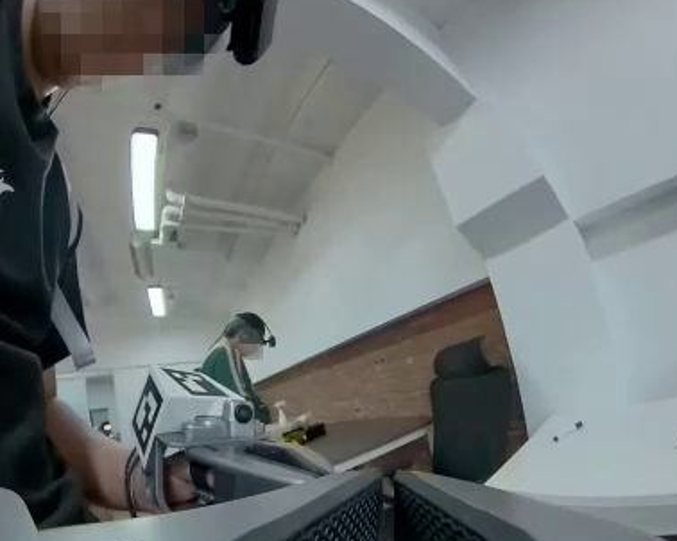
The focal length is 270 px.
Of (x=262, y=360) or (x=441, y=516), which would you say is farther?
(x=262, y=360)

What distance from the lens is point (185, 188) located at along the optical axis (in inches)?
77.19

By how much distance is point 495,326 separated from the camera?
3.150 feet

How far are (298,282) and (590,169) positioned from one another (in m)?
1.91

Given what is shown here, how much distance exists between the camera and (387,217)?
140.2 centimetres

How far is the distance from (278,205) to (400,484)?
7.761 feet

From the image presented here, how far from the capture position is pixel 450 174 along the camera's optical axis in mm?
906

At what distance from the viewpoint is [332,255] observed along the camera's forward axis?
1790 millimetres

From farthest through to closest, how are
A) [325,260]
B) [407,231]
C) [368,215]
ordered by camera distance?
[325,260] > [368,215] > [407,231]

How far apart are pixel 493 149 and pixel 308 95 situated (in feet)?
3.86

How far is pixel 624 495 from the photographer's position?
6.55 inches

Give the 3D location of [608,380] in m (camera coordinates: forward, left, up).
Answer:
(0.490, -0.755, -0.271)

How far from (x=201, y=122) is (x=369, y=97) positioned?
0.97 m

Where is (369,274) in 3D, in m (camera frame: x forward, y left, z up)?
(1.473, -0.167, -0.022)

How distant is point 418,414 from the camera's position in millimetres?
1202

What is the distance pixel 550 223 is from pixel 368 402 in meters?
1.36

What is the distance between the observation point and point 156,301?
2.83 meters

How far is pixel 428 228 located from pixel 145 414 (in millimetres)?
1181

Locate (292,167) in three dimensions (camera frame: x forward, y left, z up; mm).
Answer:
(2000, 334, 739)

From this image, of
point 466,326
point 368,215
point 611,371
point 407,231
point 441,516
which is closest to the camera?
point 441,516

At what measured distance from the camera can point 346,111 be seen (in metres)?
1.66

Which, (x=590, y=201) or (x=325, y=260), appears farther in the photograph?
(x=325, y=260)

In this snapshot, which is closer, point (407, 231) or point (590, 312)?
point (590, 312)
